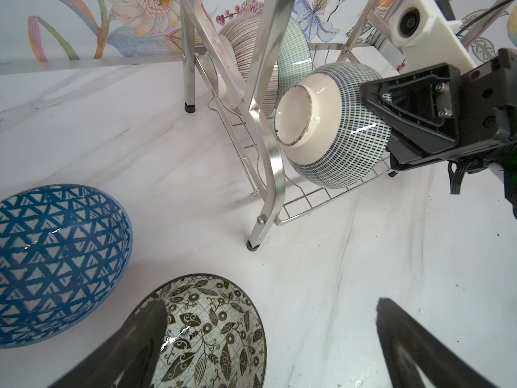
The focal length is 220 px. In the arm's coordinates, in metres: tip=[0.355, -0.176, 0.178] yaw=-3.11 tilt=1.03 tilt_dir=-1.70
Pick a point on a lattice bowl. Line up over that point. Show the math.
Lattice bowl: pixel (42, 262)
Spot straight below the gripper: (231, 323)
Offset right in the image: about -0.180 m
Offset up in the image: about 0.047 m
Image right, in the arm's axes = (cos(yaw), sin(yaw)) = (cos(-3.11), sin(-3.11)) = (-1.000, -0.032)
Image up, in the arm's axes = (-sin(yaw), cos(yaw)) = (0.032, -1.000)
Move = offset right * image right + offset up * image up = -0.180 * (-1.000, -0.032) + 0.047 * (0.032, -1.000) = (0.182, -0.041) m
New position = tip + move = (0.355, -0.176) + (0.182, -0.041) = (0.537, -0.217) m
Length of the move = sqrt(0.182^2 + (-0.041)^2) = 0.187 m
Lined up before the move (within 0.02 m)? 0.187 >= 0.02, so no
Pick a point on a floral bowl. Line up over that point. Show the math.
Floral bowl: pixel (213, 329)
Spot straight below the gripper: (231, 323)
Offset right in the image: about -0.016 m
Offset up in the image: about -0.004 m
Image right, in the arm's axes = (cos(yaw), sin(yaw)) = (cos(-3.11), sin(-3.11)) = (-1.000, -0.032)
Image up, in the arm's axes = (-sin(yaw), cos(yaw)) = (0.032, -1.000)
Move = offset right * image right + offset up * image up = -0.016 * (-1.000, -0.032) + (-0.004) * (0.032, -1.000) = (0.016, 0.005) m
New position = tip + move = (0.355, -0.176) + (0.016, 0.005) = (0.371, -0.171) m
Length of the move = sqrt(0.016^2 + 0.005^2) = 0.017 m
Lined up before the move (within 0.02 m)? 0.017 < 0.02, so yes
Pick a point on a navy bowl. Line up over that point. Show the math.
Navy bowl: pixel (334, 134)
Spot straight below the gripper: (231, 323)
Offset right in the image: about 0.055 m
Offset up in the image: about 0.119 m
Image right, in the arm's axes = (cos(yaw), sin(yaw)) = (cos(-3.11), sin(-3.11)) = (-1.000, -0.032)
Image up, in the arm's axes = (-sin(yaw), cos(yaw)) = (0.032, -1.000)
Move = offset right * image right + offset up * image up = 0.055 * (-1.000, -0.032) + 0.119 * (0.032, -1.000) = (-0.051, -0.121) m
New position = tip + move = (0.355, -0.176) + (-0.051, -0.121) = (0.304, -0.297) m
Length of the move = sqrt((-0.051)^2 + (-0.121)^2) = 0.131 m
Lined up before the move (within 0.02 m)? 0.131 >= 0.02, so no
